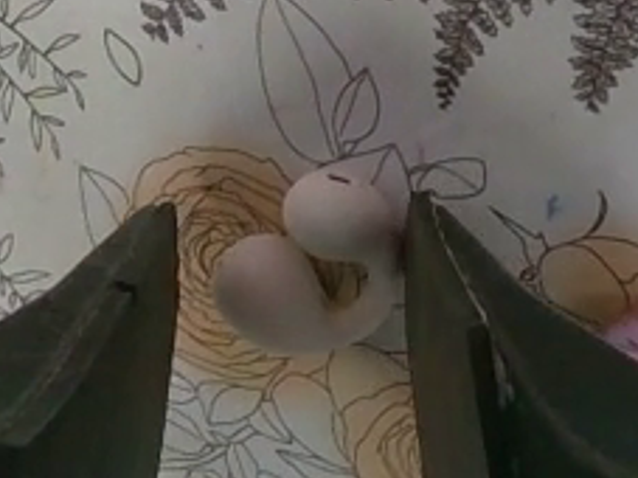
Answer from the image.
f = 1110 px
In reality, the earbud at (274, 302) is 1.9 centimeters wide.
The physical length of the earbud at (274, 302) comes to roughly 2.7 centimeters.
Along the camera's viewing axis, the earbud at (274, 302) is 15.2 centimeters out.
